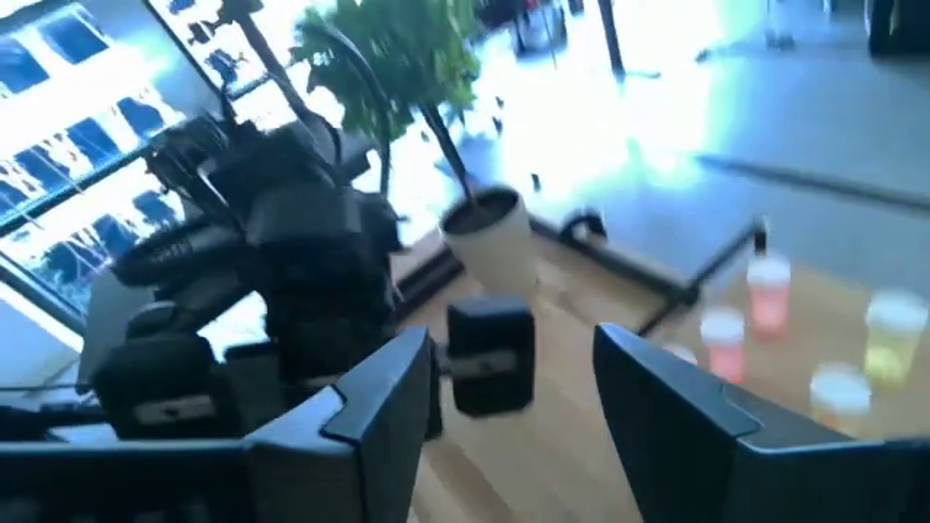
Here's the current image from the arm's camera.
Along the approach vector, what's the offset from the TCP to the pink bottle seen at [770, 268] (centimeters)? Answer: 22.1 centimeters forward.
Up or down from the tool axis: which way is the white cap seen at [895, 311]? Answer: Move the gripper down.
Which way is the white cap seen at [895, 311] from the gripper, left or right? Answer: Confirmed: right.
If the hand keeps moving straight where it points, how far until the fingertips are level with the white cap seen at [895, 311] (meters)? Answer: About 0.157 meters.
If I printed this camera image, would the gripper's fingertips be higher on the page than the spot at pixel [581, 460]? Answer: Yes.
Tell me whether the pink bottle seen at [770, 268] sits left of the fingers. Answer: No.
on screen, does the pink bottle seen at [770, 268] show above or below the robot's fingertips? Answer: The pink bottle seen at [770, 268] appears above the robot's fingertips in the 2D image.
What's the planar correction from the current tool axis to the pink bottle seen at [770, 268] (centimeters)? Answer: Shift 20.4 centimeters right and 6.8 centimeters down.
